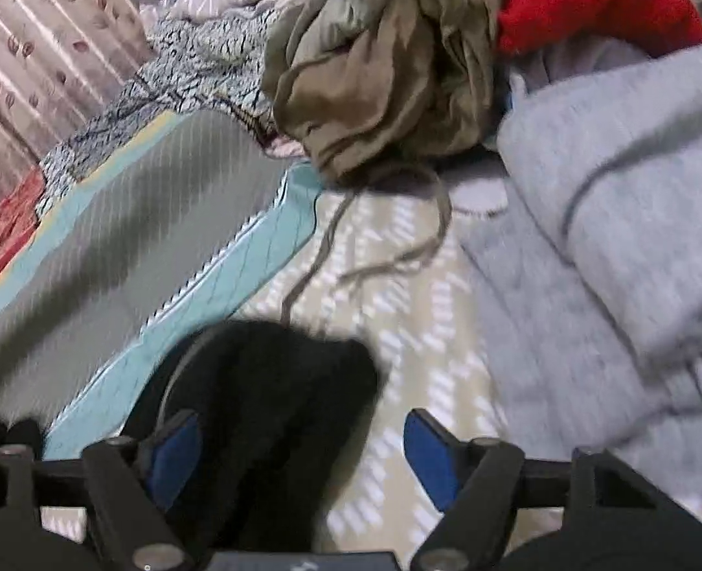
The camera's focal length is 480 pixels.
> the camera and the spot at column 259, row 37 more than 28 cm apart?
yes
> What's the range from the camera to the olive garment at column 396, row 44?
roughly 25.8 cm
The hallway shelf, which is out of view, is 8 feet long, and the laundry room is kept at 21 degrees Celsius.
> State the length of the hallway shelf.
8 feet
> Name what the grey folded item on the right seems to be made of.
soft fabric
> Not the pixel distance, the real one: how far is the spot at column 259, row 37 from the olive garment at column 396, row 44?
roughly 43.2 cm
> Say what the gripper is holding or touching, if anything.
possibly a black cloth item; contact is unclear
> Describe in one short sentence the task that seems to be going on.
Clothes on a bed seem to be getting sorted or folded.
